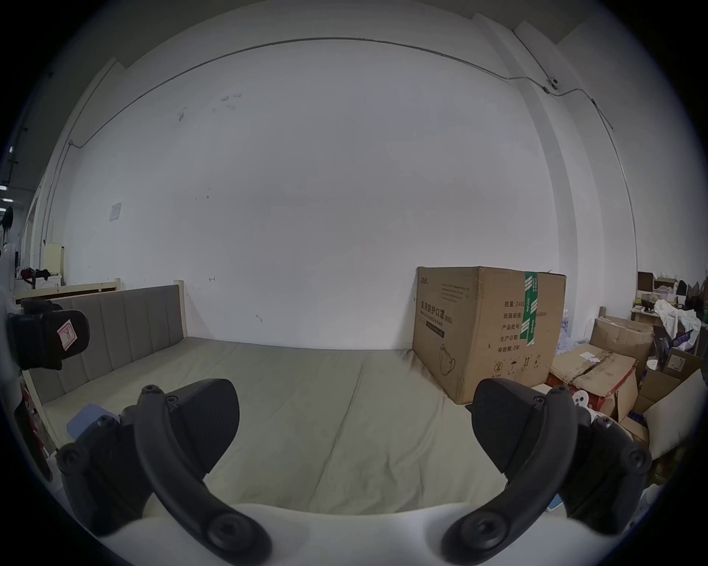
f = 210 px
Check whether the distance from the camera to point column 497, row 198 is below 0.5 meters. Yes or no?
no
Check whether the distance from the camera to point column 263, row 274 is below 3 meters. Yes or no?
yes
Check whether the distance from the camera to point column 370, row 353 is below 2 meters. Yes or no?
yes
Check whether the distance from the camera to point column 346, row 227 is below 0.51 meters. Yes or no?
no
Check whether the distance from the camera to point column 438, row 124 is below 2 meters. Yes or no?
yes
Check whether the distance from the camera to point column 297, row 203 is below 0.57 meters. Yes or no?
no
